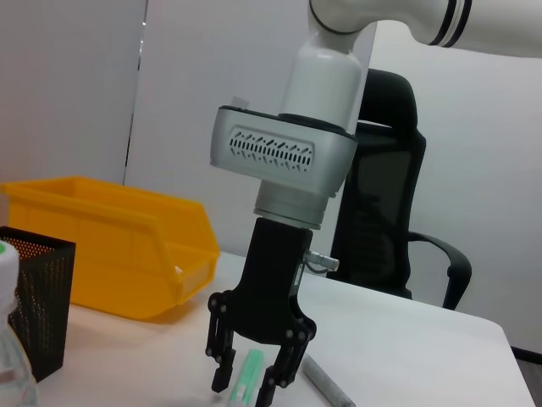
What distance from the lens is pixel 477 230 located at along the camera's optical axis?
8.354ft

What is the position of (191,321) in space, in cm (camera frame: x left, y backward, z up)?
(8.3, -58.7, -13.2)

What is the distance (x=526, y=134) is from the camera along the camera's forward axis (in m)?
2.43

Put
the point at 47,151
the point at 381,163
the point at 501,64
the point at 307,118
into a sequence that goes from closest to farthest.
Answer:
the point at 307,118
the point at 47,151
the point at 381,163
the point at 501,64

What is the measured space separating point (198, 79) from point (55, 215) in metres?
0.43

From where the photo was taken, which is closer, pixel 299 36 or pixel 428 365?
pixel 428 365

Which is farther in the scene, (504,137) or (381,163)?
(504,137)

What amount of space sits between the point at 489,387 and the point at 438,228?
83.65 inches

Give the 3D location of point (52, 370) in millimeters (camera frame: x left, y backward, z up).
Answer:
(176, -431, -136)

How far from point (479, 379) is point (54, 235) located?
488 mm

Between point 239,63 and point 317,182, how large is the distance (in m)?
0.58

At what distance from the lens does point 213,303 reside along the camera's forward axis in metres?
0.41

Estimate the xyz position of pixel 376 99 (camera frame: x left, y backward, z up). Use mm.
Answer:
(-406, -1890, 387)

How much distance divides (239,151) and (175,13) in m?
0.62

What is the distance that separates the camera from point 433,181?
2555mm

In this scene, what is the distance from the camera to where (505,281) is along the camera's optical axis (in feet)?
8.40

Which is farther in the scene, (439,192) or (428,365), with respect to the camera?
(439,192)

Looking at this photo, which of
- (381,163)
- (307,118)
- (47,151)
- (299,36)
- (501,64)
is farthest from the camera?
(501,64)

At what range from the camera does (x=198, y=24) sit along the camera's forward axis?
35.16 inches

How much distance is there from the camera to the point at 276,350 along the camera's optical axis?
21.66 inches

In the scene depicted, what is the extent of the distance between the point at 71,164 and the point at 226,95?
28.6 cm

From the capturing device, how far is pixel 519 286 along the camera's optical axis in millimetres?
2551

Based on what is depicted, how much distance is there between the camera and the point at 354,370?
53.6 centimetres
